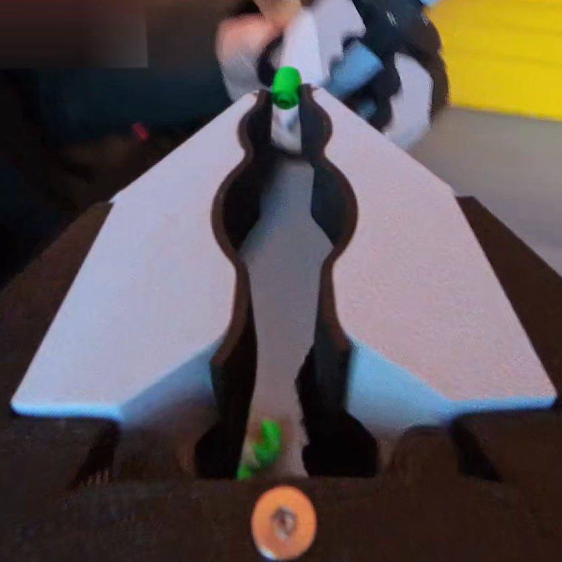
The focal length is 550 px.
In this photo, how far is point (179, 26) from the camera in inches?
13.96

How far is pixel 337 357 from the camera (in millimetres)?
76

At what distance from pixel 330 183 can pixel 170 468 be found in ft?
0.180

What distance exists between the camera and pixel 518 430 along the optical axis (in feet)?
0.220

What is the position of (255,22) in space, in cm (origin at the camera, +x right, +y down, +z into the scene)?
(-1.7, -17.7, 34.3)

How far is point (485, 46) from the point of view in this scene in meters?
0.396

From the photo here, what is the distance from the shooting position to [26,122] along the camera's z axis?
0.376 meters

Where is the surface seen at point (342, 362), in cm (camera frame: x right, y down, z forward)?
(0.8, 0.9, 7.5)

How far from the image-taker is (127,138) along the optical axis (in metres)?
0.412

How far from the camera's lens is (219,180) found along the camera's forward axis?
0.099m

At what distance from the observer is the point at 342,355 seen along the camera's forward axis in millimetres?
75

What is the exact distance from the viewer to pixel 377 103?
253 millimetres

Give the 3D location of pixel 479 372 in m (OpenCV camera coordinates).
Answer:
(0.024, 0.010, 0.072)
